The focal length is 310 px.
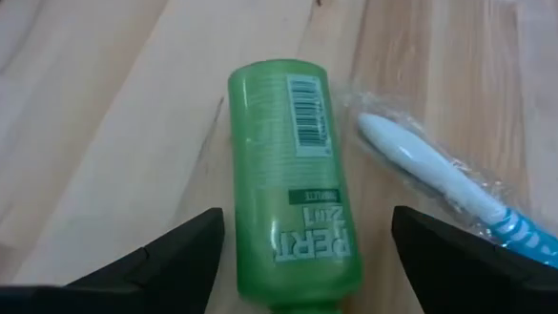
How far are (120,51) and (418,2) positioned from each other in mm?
152

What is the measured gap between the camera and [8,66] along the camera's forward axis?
0.454 ft

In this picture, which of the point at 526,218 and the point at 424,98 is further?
the point at 424,98

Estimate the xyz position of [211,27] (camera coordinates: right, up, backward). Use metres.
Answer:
(-0.033, 0.063, -0.151)

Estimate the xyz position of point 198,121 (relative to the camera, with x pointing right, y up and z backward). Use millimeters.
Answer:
(-34, 15, -130)

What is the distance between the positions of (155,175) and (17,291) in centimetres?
8.8

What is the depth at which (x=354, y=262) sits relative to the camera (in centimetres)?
8.9

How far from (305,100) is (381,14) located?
0.284 ft

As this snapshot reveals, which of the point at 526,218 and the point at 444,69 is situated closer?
the point at 526,218

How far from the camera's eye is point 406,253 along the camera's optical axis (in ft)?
0.316

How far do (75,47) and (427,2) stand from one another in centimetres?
17.8

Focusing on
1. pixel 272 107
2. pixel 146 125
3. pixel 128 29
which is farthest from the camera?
pixel 128 29

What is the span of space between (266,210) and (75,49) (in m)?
0.123

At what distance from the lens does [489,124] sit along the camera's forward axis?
0.134 meters

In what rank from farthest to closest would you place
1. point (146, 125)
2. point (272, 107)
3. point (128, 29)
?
point (128, 29) → point (146, 125) → point (272, 107)

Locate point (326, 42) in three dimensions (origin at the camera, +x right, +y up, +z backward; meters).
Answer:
(0.023, 0.055, -0.149)

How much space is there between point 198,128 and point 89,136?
0.145 ft

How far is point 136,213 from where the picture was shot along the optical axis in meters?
0.114

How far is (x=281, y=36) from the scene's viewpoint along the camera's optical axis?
5.92 inches

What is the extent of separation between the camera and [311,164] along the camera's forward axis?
0.097 meters

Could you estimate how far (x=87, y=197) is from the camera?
0.381ft

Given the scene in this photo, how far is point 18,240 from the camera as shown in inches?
4.29
